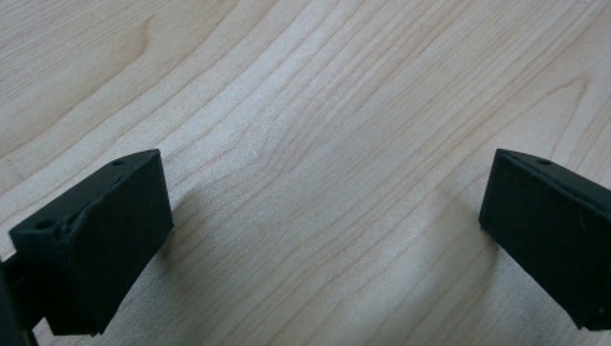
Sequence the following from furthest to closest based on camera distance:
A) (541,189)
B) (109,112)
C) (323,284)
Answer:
(109,112)
(323,284)
(541,189)

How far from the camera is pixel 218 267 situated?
95 mm

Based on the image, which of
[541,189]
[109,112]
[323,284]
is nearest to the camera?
[541,189]

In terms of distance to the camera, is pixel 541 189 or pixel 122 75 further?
pixel 122 75

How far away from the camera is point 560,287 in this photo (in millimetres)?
67

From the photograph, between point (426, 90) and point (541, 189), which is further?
point (426, 90)

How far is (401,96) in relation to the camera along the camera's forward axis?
0.386 feet

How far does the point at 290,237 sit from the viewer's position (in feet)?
0.323

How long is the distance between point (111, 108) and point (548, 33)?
0.173 meters

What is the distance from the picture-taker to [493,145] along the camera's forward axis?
0.111 metres

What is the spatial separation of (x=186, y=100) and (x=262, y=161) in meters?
0.037

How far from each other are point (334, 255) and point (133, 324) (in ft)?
0.199

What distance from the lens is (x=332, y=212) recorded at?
0.101 m

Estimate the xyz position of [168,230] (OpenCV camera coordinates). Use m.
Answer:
(-0.041, 0.017, 0.096)

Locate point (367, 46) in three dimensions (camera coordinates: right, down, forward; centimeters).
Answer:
(2.4, -5.0, 12.6)

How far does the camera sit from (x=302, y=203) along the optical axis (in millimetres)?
102

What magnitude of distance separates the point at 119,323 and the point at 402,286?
0.081 metres

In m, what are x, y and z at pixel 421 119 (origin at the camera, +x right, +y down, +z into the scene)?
(0.042, -0.019, 0.114)

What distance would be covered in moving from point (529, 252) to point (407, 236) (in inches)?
1.28

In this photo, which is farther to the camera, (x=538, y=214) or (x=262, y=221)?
(x=262, y=221)

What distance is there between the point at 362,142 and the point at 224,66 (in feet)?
0.196

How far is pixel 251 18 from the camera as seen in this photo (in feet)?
0.428

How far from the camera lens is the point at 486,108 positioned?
11.6 cm
